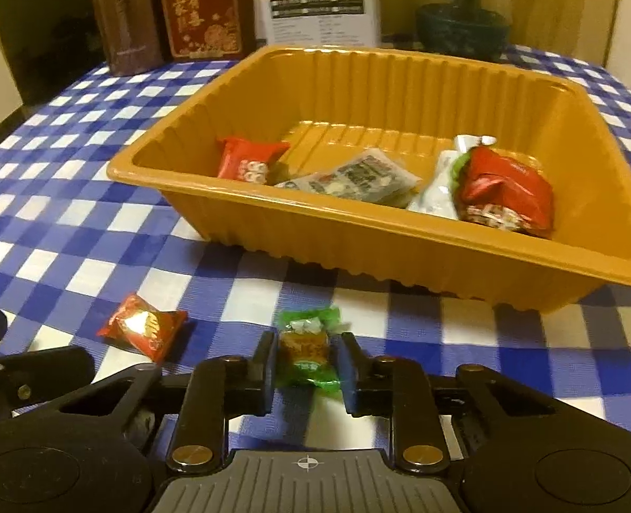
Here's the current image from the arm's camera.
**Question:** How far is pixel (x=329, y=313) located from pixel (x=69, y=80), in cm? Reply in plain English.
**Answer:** My estimate is 84.9 cm.

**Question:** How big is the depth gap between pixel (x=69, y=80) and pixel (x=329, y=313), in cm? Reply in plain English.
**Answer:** Close to 51.3 cm.

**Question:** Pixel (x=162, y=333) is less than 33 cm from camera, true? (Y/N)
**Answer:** Y

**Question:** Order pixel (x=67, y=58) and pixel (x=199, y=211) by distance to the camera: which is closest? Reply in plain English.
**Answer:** Going with pixel (x=199, y=211).

